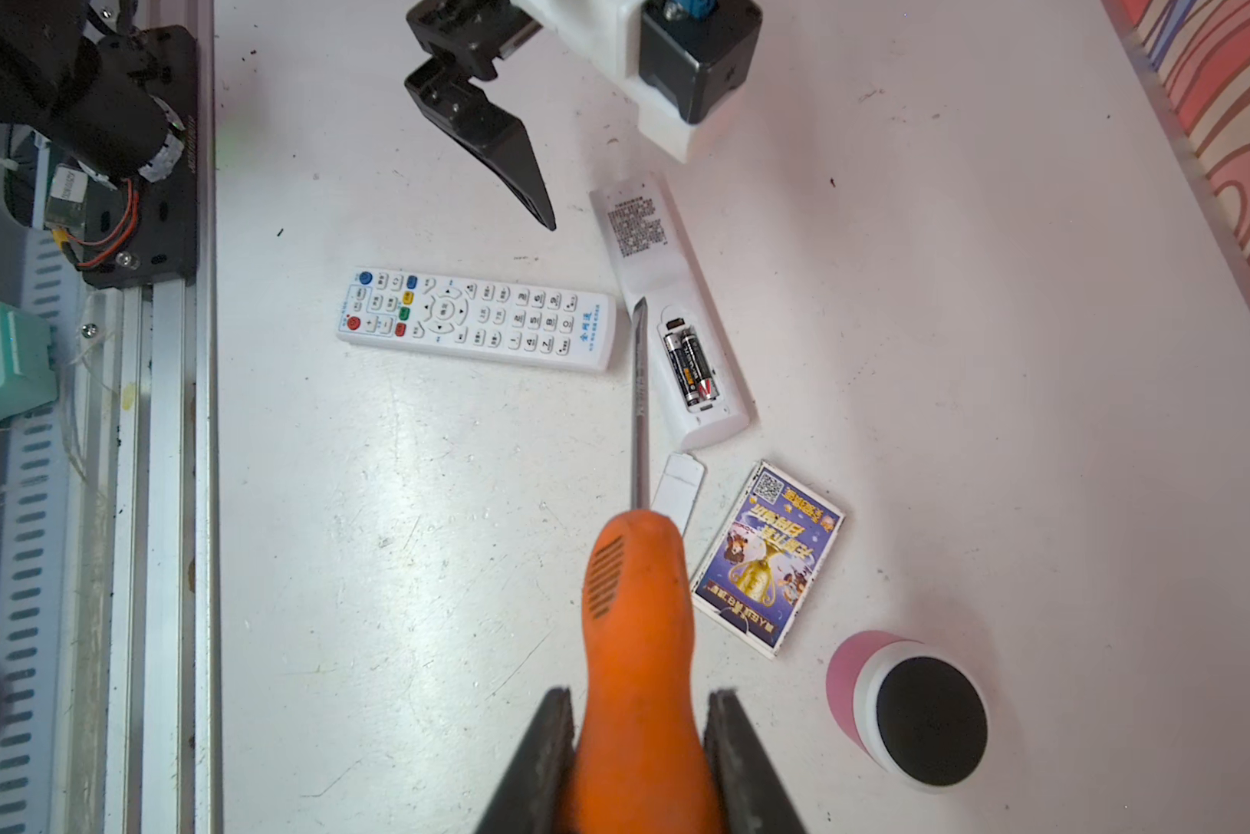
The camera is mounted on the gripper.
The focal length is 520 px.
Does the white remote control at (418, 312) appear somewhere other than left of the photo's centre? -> no
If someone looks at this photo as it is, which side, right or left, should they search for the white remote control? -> left
